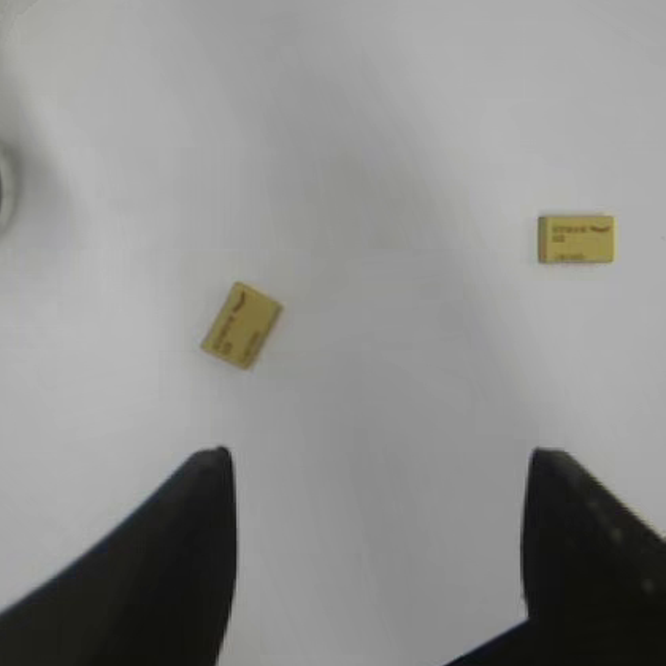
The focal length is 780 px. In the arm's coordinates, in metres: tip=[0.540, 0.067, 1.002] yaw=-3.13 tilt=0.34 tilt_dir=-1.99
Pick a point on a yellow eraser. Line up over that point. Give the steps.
Yellow eraser: at (240, 332)
Going straight down, the gripper lands at: (294, 348)
Error right in the picture ≈ -0.023 m
Error up in the picture ≈ 0.008 m
Picture right, in the arm's axes = (cos(yaw), sin(yaw)) = (cos(-3.13), sin(-3.13)) = (-1.000, -0.012)
Picture up, in the arm's axes = (-sin(yaw), cos(yaw)) = (0.012, -1.000)
Move = error right · picture right + error up · picture up = -0.023 · (-1.000, -0.012) + 0.008 · (0.012, -1.000) = (0.023, -0.008) m
Goal = tip + move = (0.540, 0.067) + (0.023, -0.008) = (0.563, 0.059) m
Length of the move = √(0.023² + (-0.008)²) = 0.024 m
Lined up already (within 0.02 m)? 0.024 ≥ 0.02, so no
